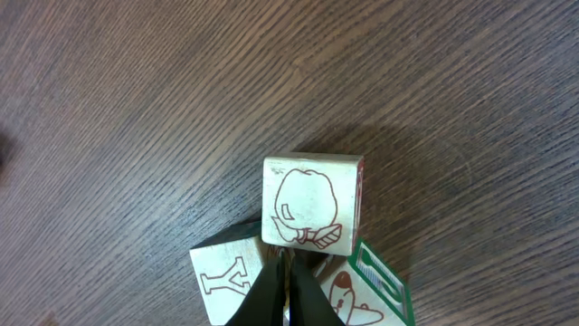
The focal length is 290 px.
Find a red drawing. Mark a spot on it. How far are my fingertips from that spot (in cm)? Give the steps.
Where the fingertips would meet: pixel (286, 270), depth ~ 9.5 cm
Red drawing: pixel (306, 203), depth ~ 9.2 cm
Ahead = object depth - fingertip depth = 9.2 - 9.5 = -0.3 cm
Right of the fingertips ~ 0.6 cm
Down from the fingertips ~ -2.2 cm
Total distance = sqrt(ahead**2 + right**2 + down**2) = sqrt((-0.3)**2 + 0.6**2 + (-2.2)**2) = 2.3 cm
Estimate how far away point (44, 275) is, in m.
0.183
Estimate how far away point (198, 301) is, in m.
0.147
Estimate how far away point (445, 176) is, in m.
0.106
